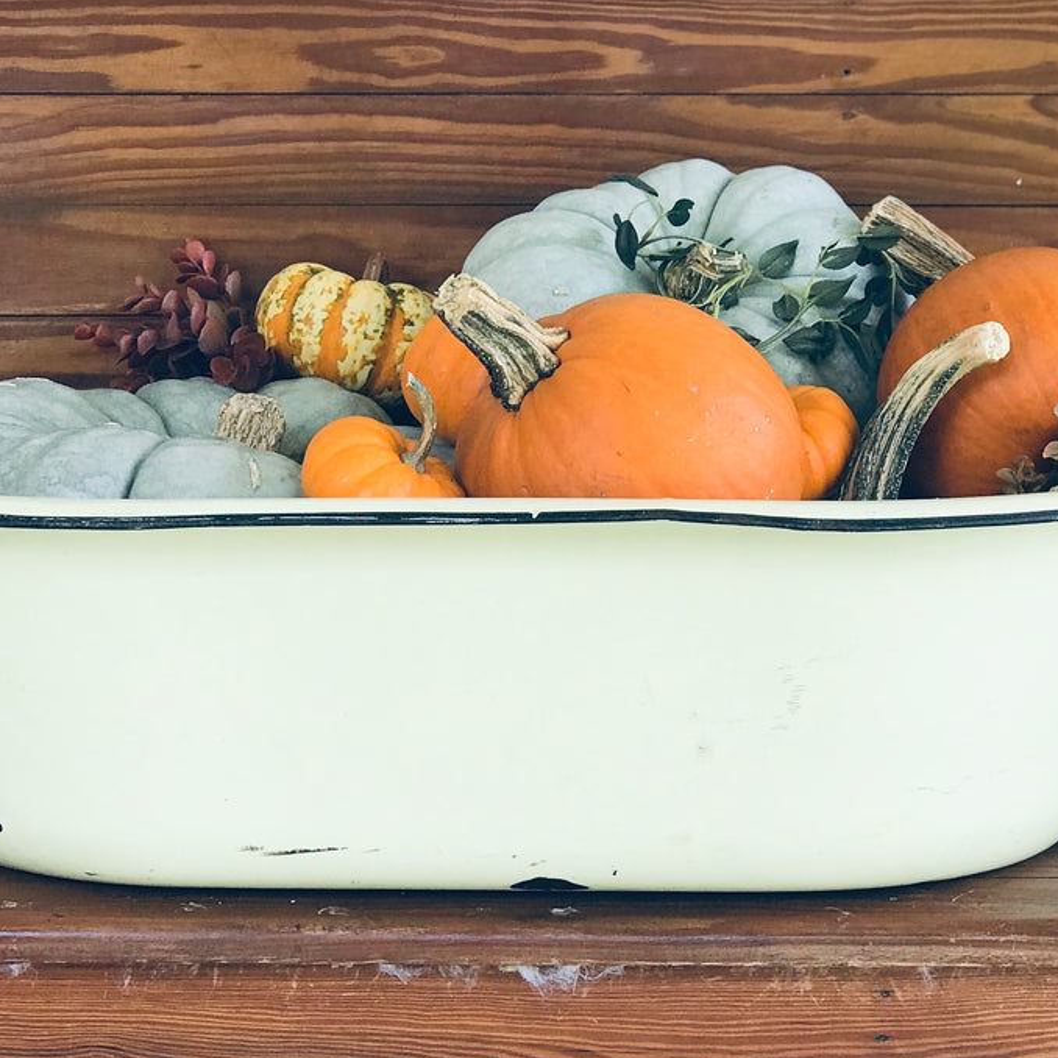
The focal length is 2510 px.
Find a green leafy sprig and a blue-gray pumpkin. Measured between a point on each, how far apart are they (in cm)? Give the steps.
Green leafy sprig: at (773, 281), depth ≈ 131.0 cm
Blue-gray pumpkin: at (92, 445), depth ≈ 122.1 cm
Gap across the image ≈ 35.1 cm
Depth gap = 131.0 − 122.1 = 8.9 cm
Total distance = √(gap across the image² + depth gap²) = √(35.1² + 8.9²) = 36.2 cm
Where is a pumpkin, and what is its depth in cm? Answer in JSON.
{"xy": [695, 258], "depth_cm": 128.4}
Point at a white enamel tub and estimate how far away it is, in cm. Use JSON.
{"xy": [495, 679], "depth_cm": 115.6}
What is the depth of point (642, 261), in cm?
133.8
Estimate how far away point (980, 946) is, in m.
1.160
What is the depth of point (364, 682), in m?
1.159
